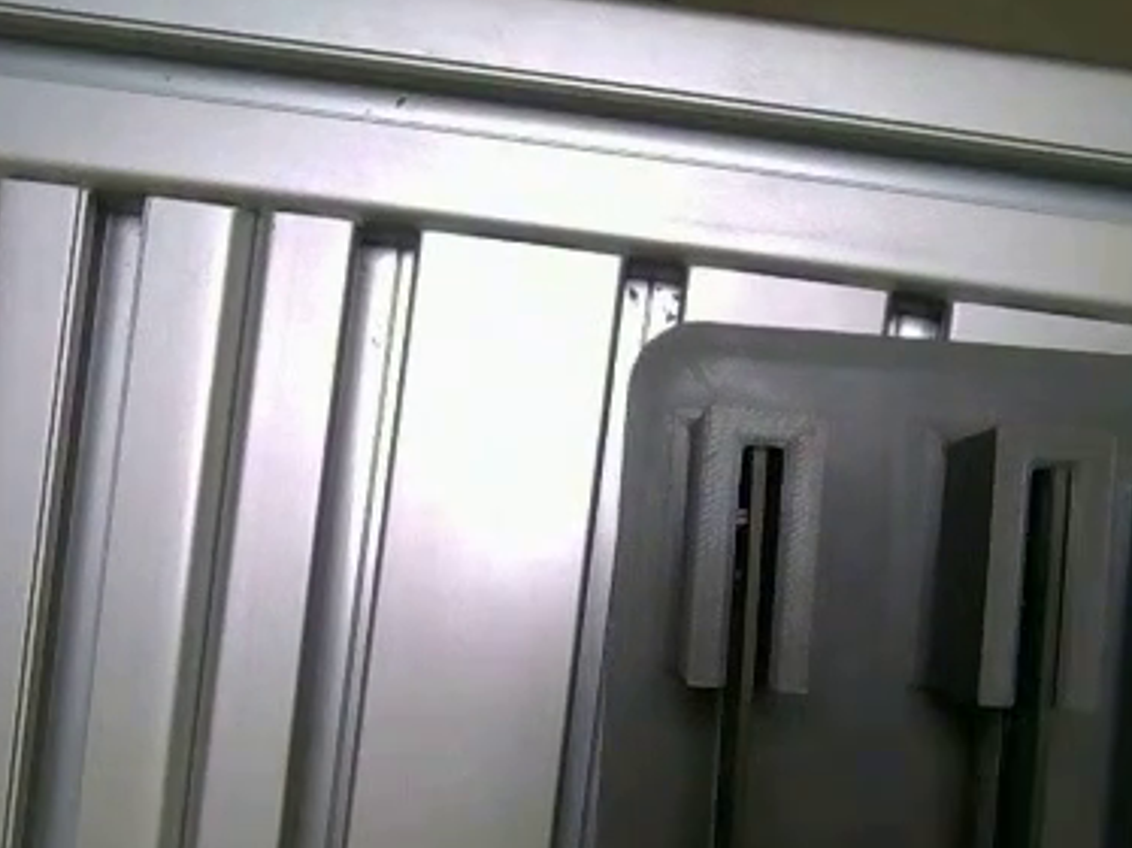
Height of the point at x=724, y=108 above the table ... 0 mm
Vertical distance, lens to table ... 175 mm
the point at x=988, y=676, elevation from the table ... 22 mm
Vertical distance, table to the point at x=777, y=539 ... 18 mm
